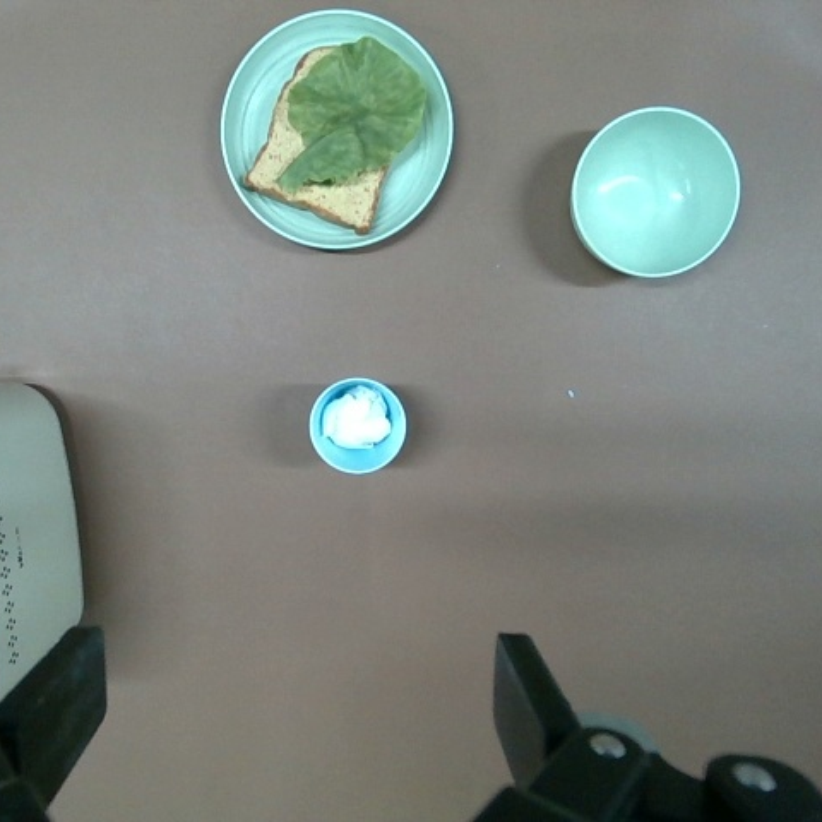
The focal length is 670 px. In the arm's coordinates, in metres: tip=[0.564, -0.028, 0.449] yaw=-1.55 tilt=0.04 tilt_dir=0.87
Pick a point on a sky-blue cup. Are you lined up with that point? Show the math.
Sky-blue cup: at (355, 461)
Where the gripper would land: (345, 460)
Offset right in the picture ≈ 0.008 m
Offset up in the picture ≈ -0.001 m
Picture right, in the arm's axes = (cos(yaw), sin(yaw)) = (cos(-1.55), sin(-1.55)) = (0.021, -1.000)
Picture up, in the arm's axes = (-sin(yaw), cos(yaw)) = (1.000, 0.021)
Move = offset right × picture right + offset up × picture up = 0.008 × (0.021, -1.000) + (-0.001) × (1.000, 0.021) = (-0.001, -0.008) m
Goal = tip + move = (0.564, -0.028) + (-0.001, -0.008) = (0.563, -0.036) m
Distance to move = √((-0.001)² + (-0.008)²) = 0.008 m
Lined up (within 0.02 m)? 0.008 < 0.02, so yes
